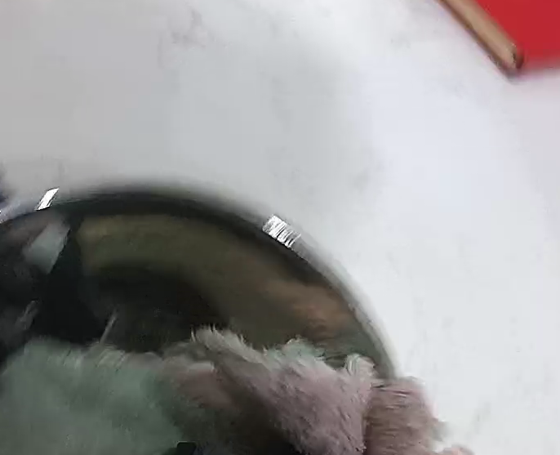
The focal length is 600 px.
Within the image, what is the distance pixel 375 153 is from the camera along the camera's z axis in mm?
255

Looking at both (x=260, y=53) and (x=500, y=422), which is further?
(x=260, y=53)

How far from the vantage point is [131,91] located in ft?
0.776

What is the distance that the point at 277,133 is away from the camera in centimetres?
24.5

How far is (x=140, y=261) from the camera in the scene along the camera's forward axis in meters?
0.142

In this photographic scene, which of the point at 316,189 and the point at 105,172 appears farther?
the point at 316,189

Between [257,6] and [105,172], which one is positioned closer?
[105,172]

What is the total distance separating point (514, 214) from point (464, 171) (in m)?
0.030

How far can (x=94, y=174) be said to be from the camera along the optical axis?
21.1 cm

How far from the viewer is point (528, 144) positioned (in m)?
0.294

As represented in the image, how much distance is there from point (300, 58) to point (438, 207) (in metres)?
0.091

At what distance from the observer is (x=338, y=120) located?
0.852 ft

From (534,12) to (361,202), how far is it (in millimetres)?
197

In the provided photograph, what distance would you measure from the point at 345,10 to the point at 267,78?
78 millimetres

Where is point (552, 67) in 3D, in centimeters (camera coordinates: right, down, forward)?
(15.6, -9.6, 32.2)

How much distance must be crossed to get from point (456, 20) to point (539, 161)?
0.100m

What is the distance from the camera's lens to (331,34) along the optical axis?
0.291 m

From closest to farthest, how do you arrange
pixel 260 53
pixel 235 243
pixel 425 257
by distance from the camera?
pixel 235 243 < pixel 425 257 < pixel 260 53

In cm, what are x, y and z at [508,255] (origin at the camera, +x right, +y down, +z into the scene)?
(9.7, 1.0, 24.9)

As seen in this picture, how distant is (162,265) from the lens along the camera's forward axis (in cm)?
14.4

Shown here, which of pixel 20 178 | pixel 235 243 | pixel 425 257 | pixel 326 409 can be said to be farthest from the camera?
pixel 425 257

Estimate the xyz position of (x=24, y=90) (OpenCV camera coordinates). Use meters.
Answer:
(-0.098, -0.056, 0.223)

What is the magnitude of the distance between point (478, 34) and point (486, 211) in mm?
118
